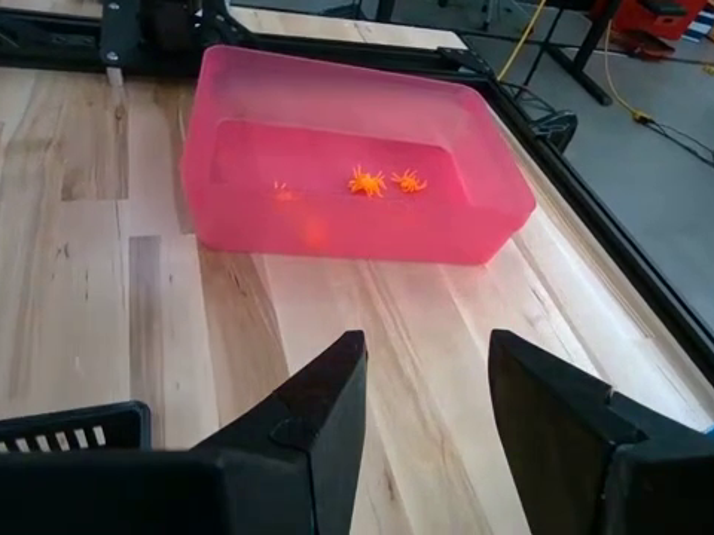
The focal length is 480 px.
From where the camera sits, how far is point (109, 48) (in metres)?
0.452

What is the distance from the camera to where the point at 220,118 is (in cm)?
45.5

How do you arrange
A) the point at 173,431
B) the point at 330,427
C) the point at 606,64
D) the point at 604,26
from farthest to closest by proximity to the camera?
1. the point at 606,64
2. the point at 604,26
3. the point at 173,431
4. the point at 330,427

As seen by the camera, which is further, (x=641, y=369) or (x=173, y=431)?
(x=641, y=369)

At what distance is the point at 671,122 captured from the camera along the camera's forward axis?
2843 millimetres

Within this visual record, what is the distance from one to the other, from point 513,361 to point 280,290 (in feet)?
0.882

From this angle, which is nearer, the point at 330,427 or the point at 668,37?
the point at 330,427

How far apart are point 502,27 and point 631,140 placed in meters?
1.229

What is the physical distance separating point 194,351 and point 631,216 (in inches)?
87.14

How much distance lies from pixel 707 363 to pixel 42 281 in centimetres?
48.5

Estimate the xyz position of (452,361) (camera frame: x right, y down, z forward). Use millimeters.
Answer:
(67, 65, 330)

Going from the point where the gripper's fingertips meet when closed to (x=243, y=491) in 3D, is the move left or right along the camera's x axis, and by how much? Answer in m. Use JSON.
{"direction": "left", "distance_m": 0.027}

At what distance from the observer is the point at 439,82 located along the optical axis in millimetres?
463

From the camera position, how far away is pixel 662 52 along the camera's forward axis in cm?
341.9

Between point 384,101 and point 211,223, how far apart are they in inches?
9.03

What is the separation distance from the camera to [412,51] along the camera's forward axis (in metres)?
0.624

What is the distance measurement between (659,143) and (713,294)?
1.175 m

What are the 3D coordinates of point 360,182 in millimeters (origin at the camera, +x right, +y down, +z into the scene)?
(4, -76, 432)

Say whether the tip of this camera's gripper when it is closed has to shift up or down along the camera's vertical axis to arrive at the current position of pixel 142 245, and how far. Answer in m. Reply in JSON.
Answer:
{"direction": "up", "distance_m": 0.033}

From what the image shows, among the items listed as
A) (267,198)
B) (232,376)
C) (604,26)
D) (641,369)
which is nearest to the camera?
(232,376)

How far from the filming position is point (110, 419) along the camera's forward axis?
212mm

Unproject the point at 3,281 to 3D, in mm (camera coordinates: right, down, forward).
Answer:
(-214, 9, 305)

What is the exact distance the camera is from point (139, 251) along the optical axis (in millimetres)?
340

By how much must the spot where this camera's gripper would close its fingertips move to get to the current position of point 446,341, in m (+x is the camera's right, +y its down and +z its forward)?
(0.047, 0.034, 0.233)

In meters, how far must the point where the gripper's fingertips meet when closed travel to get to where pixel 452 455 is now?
0.204

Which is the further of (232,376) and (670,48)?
(670,48)

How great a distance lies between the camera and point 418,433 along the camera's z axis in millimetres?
290
